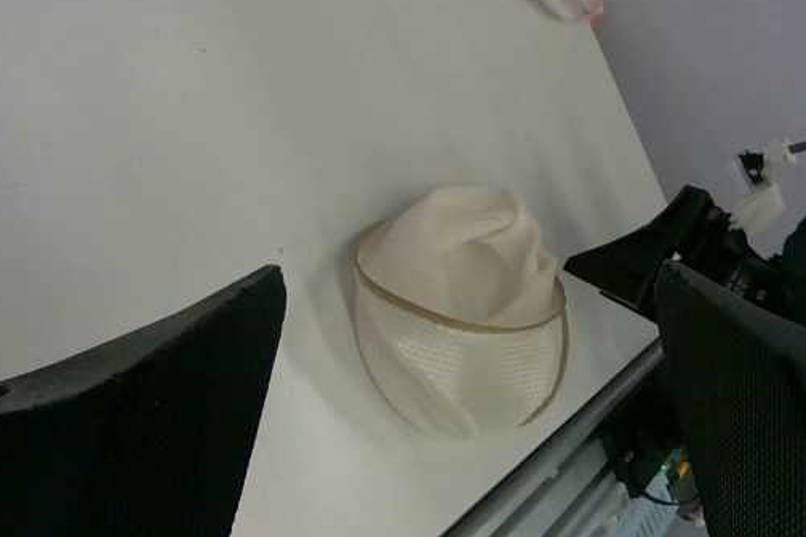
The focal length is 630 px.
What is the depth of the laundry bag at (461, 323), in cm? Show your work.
Actual size ≈ 17.2 cm
Endpoints: (461, 187), (461, 437)
Size in the image = 437 − 187 = 250 px
Distance from the camera = focal length × actual size ÷ size in the image = 630 × 17.2 ÷ 250 = 43.3 cm
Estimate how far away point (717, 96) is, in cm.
81.4
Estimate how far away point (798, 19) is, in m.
0.741
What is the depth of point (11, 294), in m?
0.283
